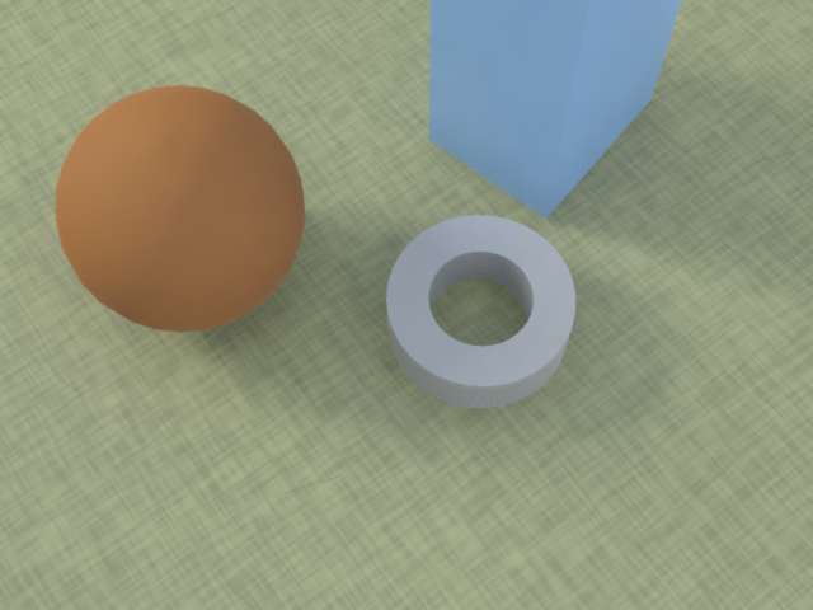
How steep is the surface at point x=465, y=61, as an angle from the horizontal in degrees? 90
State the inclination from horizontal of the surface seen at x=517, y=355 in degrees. 0
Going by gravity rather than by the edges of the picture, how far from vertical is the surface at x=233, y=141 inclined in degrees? 54
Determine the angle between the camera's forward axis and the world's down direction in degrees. 25
